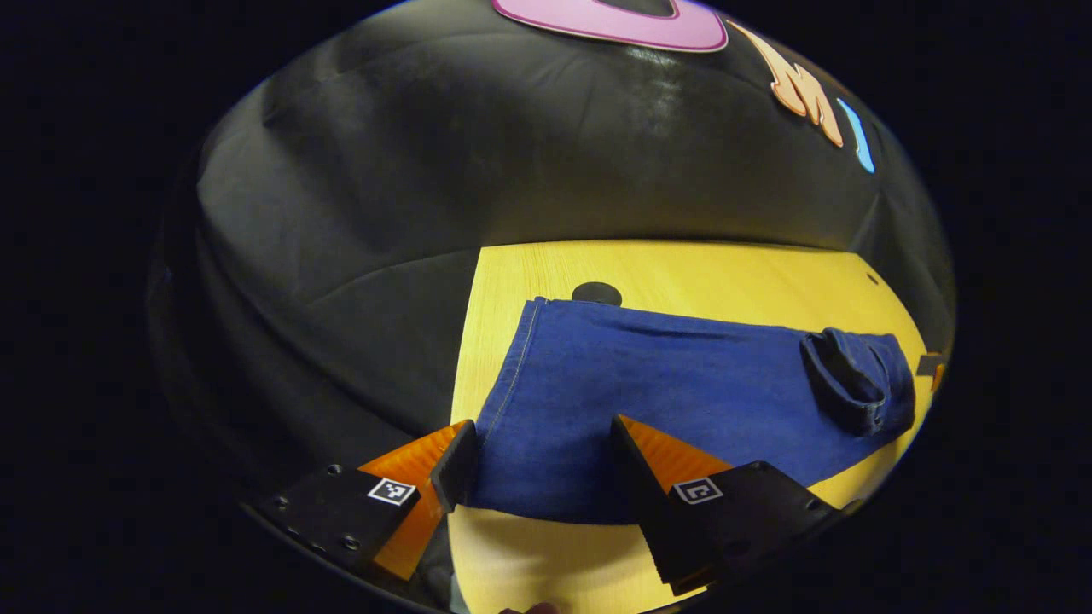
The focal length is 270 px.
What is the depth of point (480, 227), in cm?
35.4
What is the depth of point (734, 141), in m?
0.23
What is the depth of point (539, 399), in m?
0.20
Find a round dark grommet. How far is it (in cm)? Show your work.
Location: (597, 292)
Opposite edges: (574, 289), (621, 295)
Size in pixels = sqrt((621 - 574)**2 + (295 - 289)**2) = 47 px
True size ~ 5.4 cm
Distance from the camera = focal length * true size / size in pixels = 270 * 5.4 / 47 = 31.0 cm
